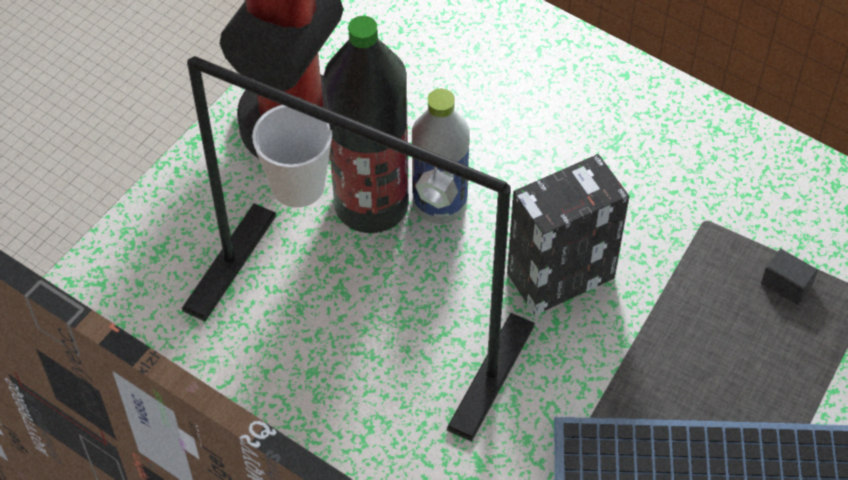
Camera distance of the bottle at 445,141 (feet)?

about 5.8ft

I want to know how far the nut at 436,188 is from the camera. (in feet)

about 4.9ft

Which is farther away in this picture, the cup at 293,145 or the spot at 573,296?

the spot at 573,296

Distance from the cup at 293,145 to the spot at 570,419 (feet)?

about 1.4ft

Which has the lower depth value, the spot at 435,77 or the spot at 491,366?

the spot at 491,366

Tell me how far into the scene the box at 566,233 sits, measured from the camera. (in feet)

about 5.6ft

